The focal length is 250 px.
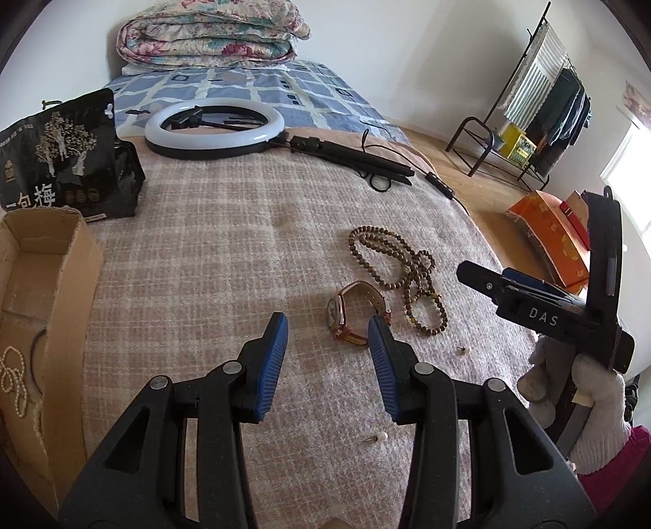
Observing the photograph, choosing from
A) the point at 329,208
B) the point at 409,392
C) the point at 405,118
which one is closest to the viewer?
the point at 409,392

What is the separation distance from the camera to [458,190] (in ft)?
4.226

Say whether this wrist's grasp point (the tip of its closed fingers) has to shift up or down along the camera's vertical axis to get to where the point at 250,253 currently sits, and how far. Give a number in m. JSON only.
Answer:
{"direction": "up", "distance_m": 0.038}

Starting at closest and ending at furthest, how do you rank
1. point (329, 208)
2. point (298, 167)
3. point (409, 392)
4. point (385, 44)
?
point (409, 392) < point (329, 208) < point (298, 167) < point (385, 44)

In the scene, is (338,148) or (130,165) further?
(338,148)

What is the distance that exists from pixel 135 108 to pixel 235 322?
22.28 inches

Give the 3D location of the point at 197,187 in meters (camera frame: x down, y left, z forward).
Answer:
(-0.082, 0.154, 0.266)

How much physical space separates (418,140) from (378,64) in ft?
2.079

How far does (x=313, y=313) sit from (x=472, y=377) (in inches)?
7.50

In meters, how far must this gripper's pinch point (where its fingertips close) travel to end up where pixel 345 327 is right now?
0.070

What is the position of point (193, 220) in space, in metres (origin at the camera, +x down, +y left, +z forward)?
(-0.038, 0.140, 0.237)

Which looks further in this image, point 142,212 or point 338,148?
point 338,148

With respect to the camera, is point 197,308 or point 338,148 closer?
point 197,308

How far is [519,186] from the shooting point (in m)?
2.020

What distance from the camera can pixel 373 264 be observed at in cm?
27.3

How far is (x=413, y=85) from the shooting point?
4.564 feet

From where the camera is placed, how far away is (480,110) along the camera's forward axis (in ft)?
5.228

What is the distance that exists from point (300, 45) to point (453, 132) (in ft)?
4.751

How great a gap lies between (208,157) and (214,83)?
478mm

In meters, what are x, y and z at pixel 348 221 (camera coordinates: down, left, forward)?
(-0.042, -0.027, 0.305)

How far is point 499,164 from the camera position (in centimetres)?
200.9

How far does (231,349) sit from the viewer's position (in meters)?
0.175

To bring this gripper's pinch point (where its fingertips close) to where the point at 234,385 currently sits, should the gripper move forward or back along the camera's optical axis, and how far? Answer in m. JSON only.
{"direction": "back", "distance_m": 0.061}

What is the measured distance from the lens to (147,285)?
179mm

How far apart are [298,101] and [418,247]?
53.3 centimetres

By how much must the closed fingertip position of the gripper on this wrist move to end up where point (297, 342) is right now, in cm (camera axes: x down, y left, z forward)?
(3.6, 2.3, 6.6)

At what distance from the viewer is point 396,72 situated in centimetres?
129.6
